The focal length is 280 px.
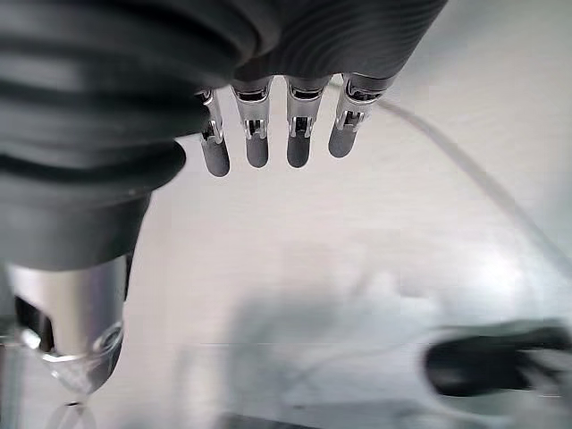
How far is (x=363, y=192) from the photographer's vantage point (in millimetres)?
565

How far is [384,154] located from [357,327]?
33.6 cm

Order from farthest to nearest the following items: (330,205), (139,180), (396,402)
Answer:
(330,205), (396,402), (139,180)

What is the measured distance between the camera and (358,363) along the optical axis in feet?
1.640

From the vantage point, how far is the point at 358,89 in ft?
0.380

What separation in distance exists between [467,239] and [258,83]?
1.641 ft

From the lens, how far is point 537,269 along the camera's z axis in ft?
1.404

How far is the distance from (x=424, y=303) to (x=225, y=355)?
0.403m

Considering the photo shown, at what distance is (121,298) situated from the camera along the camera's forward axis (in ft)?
0.268

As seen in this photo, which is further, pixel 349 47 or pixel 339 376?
pixel 339 376

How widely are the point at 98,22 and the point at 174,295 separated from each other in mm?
720

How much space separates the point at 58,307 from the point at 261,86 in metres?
0.099

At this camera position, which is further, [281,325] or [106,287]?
[281,325]

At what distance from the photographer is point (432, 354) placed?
45.4 cm

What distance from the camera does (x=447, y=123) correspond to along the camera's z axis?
52.8 centimetres

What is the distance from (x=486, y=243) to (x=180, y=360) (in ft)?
2.111

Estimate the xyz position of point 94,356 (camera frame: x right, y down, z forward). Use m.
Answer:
(-0.049, 0.036, 0.080)

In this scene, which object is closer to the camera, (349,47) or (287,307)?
(349,47)

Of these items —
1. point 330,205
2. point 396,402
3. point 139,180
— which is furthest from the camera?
point 330,205

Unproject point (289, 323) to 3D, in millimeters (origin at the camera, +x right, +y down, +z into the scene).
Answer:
(34, 192, 567)

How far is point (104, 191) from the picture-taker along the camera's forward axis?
0.157ft

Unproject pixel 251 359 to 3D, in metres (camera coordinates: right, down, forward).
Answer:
(-0.041, 0.271, 0.580)

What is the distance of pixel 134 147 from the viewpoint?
5.0 cm
